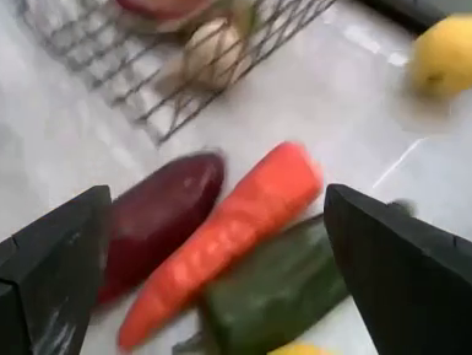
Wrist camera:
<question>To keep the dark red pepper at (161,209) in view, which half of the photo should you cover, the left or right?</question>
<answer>Right</answer>
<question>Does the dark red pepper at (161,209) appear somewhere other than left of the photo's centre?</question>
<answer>No</answer>
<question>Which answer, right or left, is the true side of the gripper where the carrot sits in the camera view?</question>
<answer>Right</answer>
